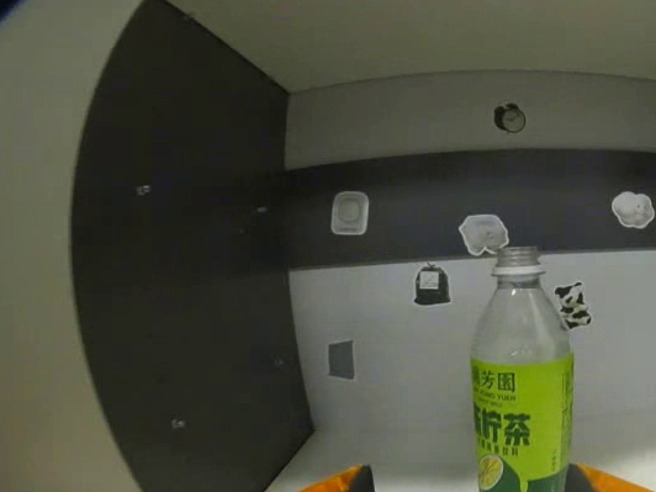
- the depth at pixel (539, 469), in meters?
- Around 0.167 meters.
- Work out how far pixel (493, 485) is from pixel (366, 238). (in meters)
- Around 0.279 meters.
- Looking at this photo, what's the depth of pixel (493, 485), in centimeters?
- Around 18.4 centimeters.
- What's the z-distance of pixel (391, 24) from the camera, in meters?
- Around 0.293 meters.
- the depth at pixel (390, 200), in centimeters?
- Around 39.0 centimeters.
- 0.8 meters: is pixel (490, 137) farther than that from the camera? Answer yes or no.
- No.
